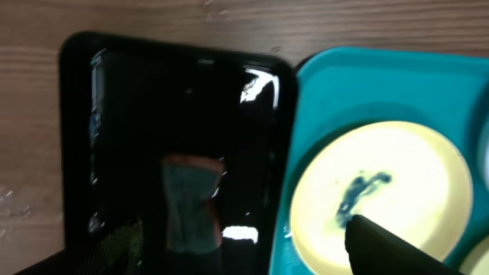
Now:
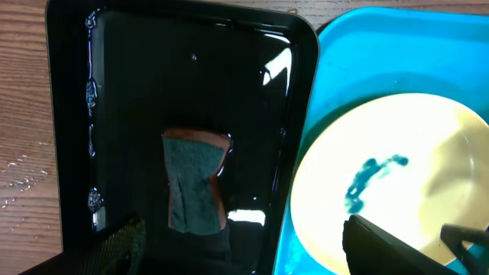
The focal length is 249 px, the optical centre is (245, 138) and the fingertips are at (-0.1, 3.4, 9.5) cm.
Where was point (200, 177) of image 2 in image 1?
[198, 199]
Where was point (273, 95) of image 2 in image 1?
[260, 123]
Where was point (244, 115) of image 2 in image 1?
[234, 141]
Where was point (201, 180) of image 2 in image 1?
[198, 202]
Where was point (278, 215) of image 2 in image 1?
[269, 230]
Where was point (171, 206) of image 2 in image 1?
[170, 227]
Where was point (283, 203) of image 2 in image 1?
[274, 219]
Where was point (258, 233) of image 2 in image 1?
[251, 248]
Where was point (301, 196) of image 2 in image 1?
[300, 213]
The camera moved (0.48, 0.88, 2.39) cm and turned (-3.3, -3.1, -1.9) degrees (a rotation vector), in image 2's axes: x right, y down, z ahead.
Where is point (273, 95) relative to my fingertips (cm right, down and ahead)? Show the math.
Match in image 1: (260, 123)
Lens distortion: small
With the camera's turn undone = (260, 123) rotated by (3.3, 3.1, 1.9) degrees = (274, 109)
Shift in y = 109 - 95 = 14 px
Pixels from centre = 109 - 138 = -29 px
Depth = (focal length * move down - pixels from centre * move ahead) / shift = (249 * 0.88 - (-29) * 2.39) / 14 = (219.12 - (-69.31)) / 14 = 288.43 / 14 = 20.6 cm
Right of the camera = (x - centre x) * depth / focal length = (273 - 245) * 20.6 / 249 = 2.3 cm
Down from the camera = (y - centre y) * depth / focal length = (95 - 138) * 20.6 / 249 = -3.6 cm
Offset = (right, down, depth) - fingertips = (2.3, -3.6, 20.6) - (-0.1, 3.4, 9.5) = (2.4, -7.0, 11.1) cm
If I closed now, would that point be between the fingertips? no
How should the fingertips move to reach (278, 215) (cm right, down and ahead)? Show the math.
Match in image 1: (269, 230)
Lens distortion: small
With the camera's turn undone = (269, 230) rotated by (3.3, 3.1, 1.9) degrees = (279, 215)
Shift in x = 279 - 278 = 1 px, too small to triangulate
Depth by eye ~ 23.3 cm
Right of the camera = (x - centre x) * depth / focal length = (278 - 245) * 23.3 / 249 = 3.1 cm
Down from the camera = (y - centre y) * depth / focal length = (215 - 138) * 23.3 / 249 = 7.2 cm
Offset = (right, down, depth) - fingertips = (3.1, 7.2, 23.3) - (-0.1, 3.4, 9.5) = (3.2, 3.8, 13.8) cm
If I closed now, would that point be between the fingertips? no
